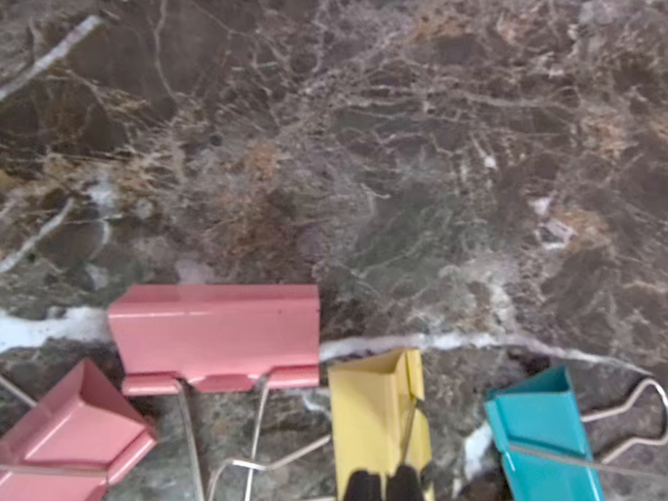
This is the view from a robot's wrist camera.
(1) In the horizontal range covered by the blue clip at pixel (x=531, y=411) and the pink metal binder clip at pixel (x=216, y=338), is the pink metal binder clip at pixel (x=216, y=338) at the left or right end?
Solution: left
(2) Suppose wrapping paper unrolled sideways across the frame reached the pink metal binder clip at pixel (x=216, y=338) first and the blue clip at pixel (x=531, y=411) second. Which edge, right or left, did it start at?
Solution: left
